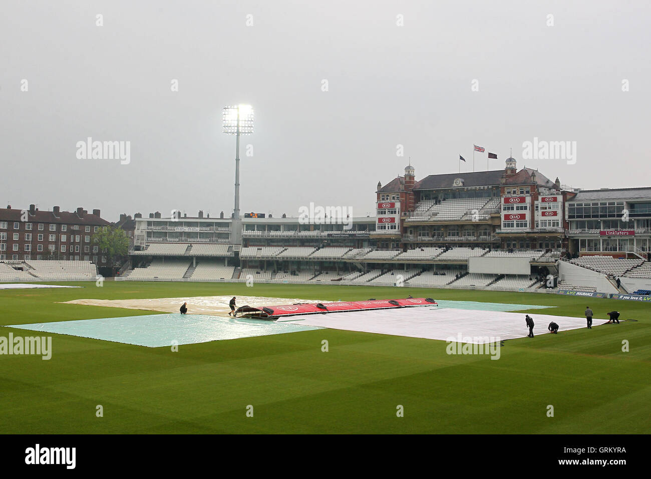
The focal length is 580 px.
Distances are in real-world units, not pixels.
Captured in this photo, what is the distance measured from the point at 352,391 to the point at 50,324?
22779 millimetres

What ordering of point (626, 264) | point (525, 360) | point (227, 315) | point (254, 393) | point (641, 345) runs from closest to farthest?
point (254, 393) < point (525, 360) < point (641, 345) < point (227, 315) < point (626, 264)

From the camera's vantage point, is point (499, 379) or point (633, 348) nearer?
point (499, 379)

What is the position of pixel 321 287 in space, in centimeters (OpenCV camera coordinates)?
(-58, 660, 7969)

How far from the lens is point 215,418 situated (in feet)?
45.9

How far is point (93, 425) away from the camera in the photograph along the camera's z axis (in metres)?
13.2

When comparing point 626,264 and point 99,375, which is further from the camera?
point 626,264

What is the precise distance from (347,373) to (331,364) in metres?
1.73

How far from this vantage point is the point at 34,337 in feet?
90.7

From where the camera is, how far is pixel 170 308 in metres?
43.1

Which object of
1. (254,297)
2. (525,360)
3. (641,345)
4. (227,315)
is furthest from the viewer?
(254,297)

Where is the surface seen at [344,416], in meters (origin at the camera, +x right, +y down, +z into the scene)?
(0.47, 4.33, 14.29)

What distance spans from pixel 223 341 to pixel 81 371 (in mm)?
8561

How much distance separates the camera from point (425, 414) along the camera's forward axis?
14.5 meters

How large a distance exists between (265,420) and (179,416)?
214cm

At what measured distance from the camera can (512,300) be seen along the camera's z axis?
2253 inches

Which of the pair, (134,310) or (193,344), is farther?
(134,310)

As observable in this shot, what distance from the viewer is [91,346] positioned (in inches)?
990

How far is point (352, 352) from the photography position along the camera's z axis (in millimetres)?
24312

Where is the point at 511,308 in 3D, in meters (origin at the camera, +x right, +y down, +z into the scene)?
(15.04, 5.62, 47.25)

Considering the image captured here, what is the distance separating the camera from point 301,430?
13.0 meters

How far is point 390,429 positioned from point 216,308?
32.4m
